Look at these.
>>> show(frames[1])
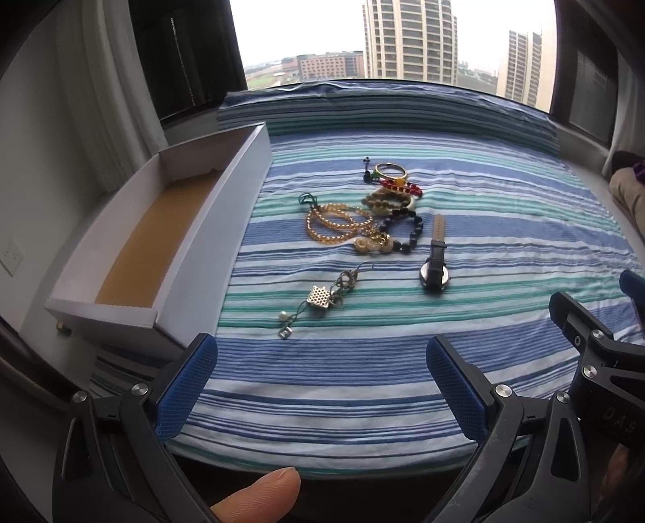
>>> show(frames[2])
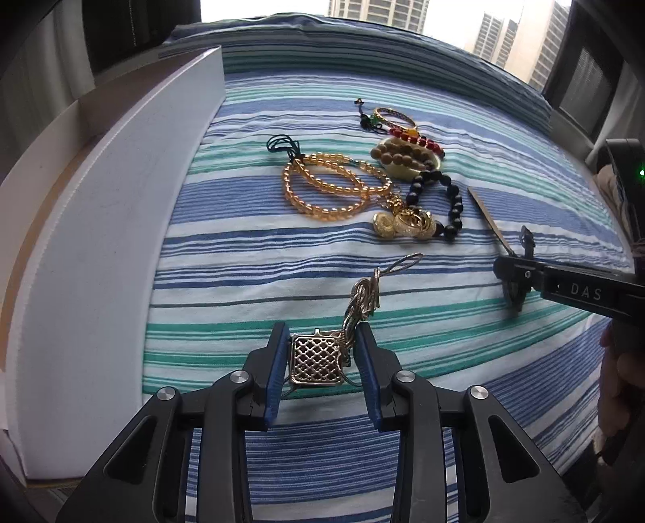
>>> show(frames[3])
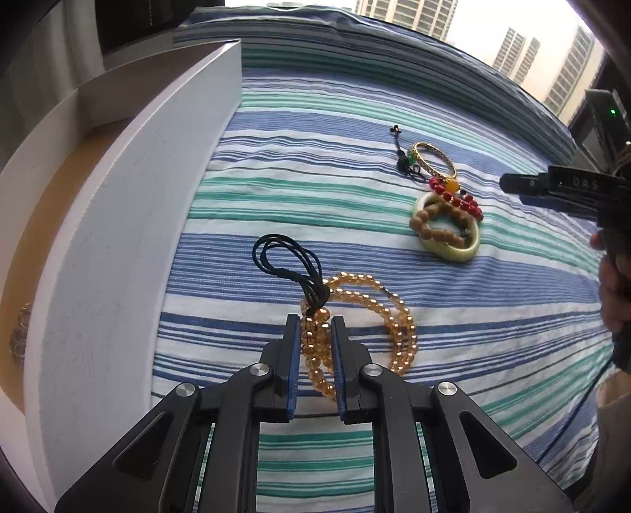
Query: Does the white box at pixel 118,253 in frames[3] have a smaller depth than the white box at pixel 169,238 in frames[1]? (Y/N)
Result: Y
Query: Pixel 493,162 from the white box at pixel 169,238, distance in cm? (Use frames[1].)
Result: 74.7cm
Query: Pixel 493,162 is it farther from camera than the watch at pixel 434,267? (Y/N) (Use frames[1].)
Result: Y
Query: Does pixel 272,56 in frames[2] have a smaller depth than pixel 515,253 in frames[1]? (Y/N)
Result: N
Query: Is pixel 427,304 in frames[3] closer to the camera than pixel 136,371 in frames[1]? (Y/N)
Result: Y
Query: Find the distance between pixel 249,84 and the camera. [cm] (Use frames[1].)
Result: 68.1cm
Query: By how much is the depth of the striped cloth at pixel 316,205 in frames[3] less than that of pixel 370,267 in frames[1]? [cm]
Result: 11.0cm
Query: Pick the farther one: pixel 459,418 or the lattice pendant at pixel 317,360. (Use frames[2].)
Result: The lattice pendant at pixel 317,360
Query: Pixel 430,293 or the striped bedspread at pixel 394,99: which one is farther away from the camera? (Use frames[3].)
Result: The striped bedspread at pixel 394,99
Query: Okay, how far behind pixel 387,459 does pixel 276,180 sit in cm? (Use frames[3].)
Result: 16.9cm
